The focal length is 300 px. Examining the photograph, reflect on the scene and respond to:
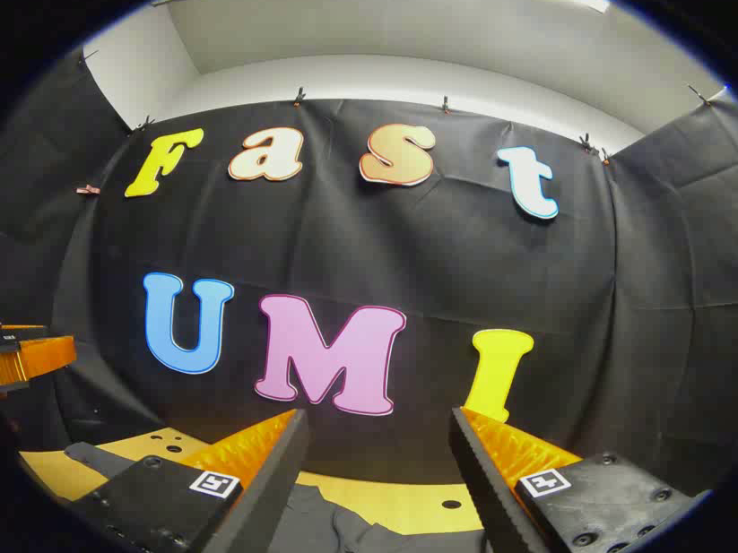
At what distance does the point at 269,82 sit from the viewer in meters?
0.900

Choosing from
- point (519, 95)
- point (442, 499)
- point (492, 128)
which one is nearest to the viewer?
point (442, 499)

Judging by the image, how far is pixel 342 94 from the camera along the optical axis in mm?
896

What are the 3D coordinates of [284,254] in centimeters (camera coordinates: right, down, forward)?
(-21.3, -6.5, 70.4)

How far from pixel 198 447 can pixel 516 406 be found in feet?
3.271

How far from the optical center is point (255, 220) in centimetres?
72.0

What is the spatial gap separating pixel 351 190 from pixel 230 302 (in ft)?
1.513

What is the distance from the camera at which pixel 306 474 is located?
2.202 feet

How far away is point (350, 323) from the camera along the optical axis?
2.181 feet

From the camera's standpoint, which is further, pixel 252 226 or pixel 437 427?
pixel 252 226

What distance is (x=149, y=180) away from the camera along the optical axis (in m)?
0.748

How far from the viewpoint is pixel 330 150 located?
772 millimetres

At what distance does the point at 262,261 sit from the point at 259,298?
107 millimetres

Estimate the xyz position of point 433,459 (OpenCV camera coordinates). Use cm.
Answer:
(18.0, 58.1, 64.1)

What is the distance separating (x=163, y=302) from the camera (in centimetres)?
66.0

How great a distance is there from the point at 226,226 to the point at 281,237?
0.562ft

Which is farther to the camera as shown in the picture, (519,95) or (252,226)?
(519,95)
